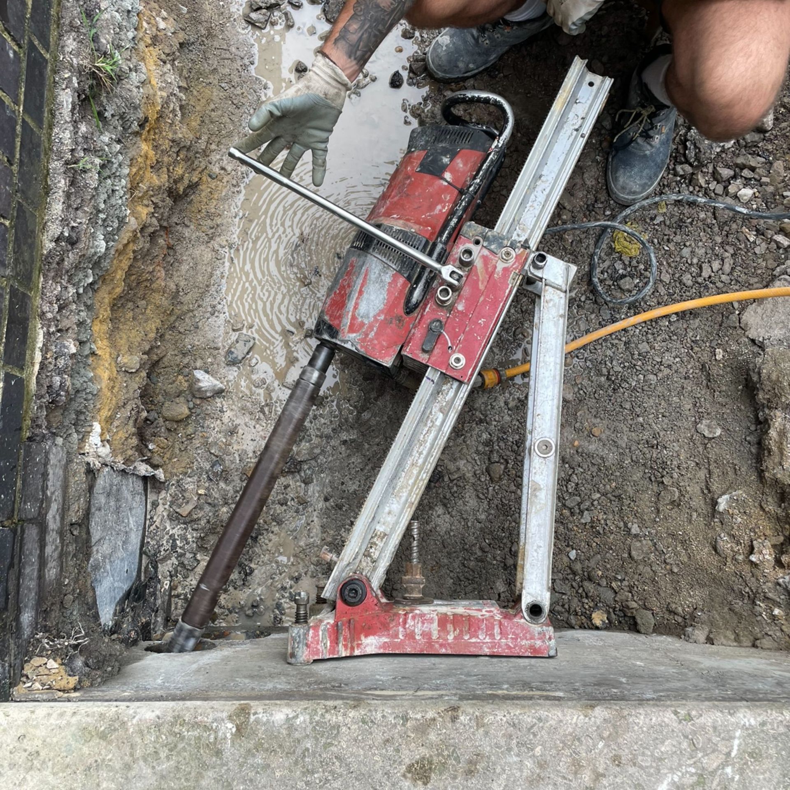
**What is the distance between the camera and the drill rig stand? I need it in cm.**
153

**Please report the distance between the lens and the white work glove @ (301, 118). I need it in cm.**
155

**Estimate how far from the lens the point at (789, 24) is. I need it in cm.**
150

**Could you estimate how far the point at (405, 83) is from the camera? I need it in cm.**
199

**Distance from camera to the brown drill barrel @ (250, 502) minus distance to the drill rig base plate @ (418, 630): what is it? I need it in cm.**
21

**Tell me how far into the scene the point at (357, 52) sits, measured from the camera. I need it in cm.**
152

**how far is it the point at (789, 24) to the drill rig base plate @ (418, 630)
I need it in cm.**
124

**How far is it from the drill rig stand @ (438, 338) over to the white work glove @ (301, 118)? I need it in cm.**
48

